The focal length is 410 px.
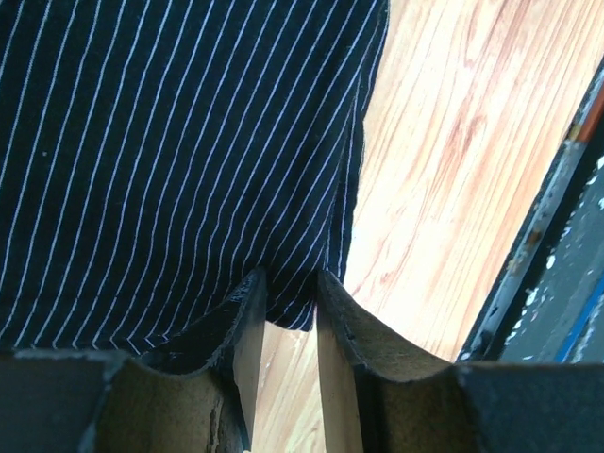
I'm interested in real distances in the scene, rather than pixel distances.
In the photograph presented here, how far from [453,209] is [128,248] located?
0.135 meters

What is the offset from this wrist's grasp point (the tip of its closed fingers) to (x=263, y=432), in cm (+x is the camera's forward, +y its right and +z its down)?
(4.1, -1.3, 7.8)

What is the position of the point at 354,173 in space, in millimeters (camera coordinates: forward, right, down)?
(145, 18, -19)

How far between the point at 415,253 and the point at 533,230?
0.105 meters

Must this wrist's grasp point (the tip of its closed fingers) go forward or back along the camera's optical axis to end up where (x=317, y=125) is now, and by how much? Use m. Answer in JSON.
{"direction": "back", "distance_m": 0.018}

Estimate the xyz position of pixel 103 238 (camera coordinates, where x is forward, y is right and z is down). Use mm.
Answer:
(124, -61, 4)

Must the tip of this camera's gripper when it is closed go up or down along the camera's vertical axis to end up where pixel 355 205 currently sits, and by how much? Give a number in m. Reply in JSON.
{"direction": "up", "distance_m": 0.027}

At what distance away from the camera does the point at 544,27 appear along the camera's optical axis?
0.541 ft

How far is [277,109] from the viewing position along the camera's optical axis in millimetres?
127

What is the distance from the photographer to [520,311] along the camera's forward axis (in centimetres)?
24.3

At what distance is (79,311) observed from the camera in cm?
12.7

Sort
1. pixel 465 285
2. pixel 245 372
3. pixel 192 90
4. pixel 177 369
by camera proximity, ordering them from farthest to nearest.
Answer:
1. pixel 465 285
2. pixel 192 90
3. pixel 245 372
4. pixel 177 369

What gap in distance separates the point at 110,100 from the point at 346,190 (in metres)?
0.079

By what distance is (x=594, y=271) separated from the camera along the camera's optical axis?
0.254 metres

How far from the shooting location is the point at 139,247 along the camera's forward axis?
0.129m

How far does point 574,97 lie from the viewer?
18.8 cm

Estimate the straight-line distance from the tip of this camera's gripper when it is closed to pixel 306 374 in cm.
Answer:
6.1

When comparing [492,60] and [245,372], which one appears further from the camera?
[492,60]

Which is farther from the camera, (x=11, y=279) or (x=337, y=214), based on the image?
(x=337, y=214)

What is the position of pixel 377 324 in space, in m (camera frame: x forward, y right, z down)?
(0.096, 0.018, 0.023)

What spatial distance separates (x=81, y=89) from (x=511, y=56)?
0.511 ft

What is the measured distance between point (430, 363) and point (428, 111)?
0.112 meters

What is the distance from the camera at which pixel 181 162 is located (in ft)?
0.407

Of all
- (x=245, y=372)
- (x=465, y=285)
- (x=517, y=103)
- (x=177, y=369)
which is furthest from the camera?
(x=465, y=285)

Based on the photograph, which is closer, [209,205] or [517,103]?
[209,205]

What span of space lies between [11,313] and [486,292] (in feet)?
0.690

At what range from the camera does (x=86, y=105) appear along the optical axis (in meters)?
0.108
